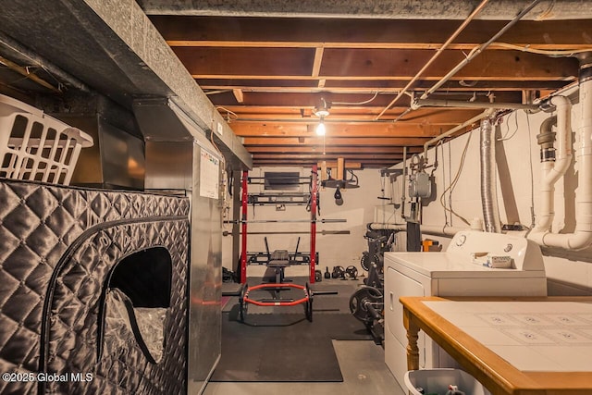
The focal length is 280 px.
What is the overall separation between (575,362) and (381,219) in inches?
183

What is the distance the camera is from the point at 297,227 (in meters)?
5.53

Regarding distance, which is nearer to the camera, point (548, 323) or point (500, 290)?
point (548, 323)

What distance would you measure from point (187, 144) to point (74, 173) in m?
0.64

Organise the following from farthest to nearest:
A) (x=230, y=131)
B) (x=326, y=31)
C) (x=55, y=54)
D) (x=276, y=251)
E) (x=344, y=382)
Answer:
(x=276, y=251) → (x=230, y=131) → (x=344, y=382) → (x=326, y=31) → (x=55, y=54)

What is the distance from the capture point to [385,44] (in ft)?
5.00

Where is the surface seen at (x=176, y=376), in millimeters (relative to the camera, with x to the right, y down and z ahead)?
(-709, 1063, 1638)

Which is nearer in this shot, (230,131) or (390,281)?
(390,281)

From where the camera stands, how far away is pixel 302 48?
5.99 feet

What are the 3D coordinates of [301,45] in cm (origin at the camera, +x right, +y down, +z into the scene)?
(3, -84, 154)

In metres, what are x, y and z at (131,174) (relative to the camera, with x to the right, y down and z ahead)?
(-1.15, -0.16, 1.94)

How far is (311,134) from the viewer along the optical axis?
3.40 m

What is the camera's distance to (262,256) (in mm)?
5203

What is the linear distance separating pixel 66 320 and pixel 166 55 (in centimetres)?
119

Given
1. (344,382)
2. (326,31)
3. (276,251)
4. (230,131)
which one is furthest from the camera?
(276,251)

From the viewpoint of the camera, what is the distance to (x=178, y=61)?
150 centimetres

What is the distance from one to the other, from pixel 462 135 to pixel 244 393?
3.30 metres

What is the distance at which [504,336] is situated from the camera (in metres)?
1.10

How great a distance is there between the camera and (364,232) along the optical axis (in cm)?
566

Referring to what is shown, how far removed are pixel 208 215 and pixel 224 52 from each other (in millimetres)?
1183

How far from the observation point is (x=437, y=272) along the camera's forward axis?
1670 millimetres

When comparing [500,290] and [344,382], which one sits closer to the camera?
[500,290]

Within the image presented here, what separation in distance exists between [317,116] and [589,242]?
6.91 ft
